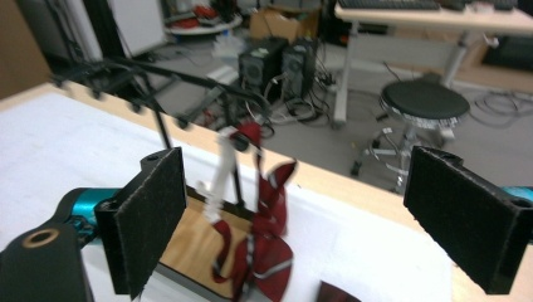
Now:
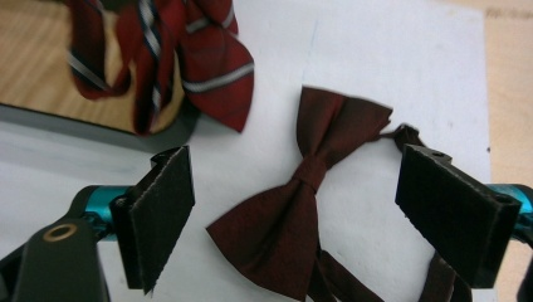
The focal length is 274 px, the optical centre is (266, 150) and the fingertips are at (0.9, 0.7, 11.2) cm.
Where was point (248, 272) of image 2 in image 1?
out of view
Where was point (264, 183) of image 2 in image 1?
out of view
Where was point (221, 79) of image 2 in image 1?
[274, 269]
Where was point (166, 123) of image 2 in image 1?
[242, 298]
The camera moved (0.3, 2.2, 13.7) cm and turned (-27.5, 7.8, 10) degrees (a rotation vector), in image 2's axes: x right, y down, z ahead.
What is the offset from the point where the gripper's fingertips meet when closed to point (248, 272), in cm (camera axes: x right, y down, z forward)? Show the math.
Match in image 1: out of view, so can't triangulate
Depth: about 13.3 cm
Right of the camera = (x - centre x) * depth / focal length = (248 - 266) * 13.3 / 274 = -0.9 cm
Down from the camera = (y - centre y) * depth / focal length = (272 - 150) * 13.3 / 274 = 5.9 cm
From the fingertips = (right, down, depth) - fingertips = (-0.9, 5.9, 13.3) - (0.9, 0.7, 11.2) = (-1.8, 5.2, 2.1) cm
Would closing now pinch that exact spot? no
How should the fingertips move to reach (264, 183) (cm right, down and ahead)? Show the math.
Match in image 1: out of view, so can't triangulate
Depth: about 16.0 cm
Right of the camera = (x - centre x) * depth / focal length = (264 - 266) * 16.0 / 274 = -0.1 cm
Down from the camera = (y - centre y) * depth / focal length = (183 - 150) * 16.0 / 274 = 1.9 cm
From the fingertips = (right, down, depth) - fingertips = (-0.1, 1.9, 16.0) - (0.9, 0.7, 11.2) = (-1.0, 1.2, 4.8) cm
Would closing now pinch that exact spot? no
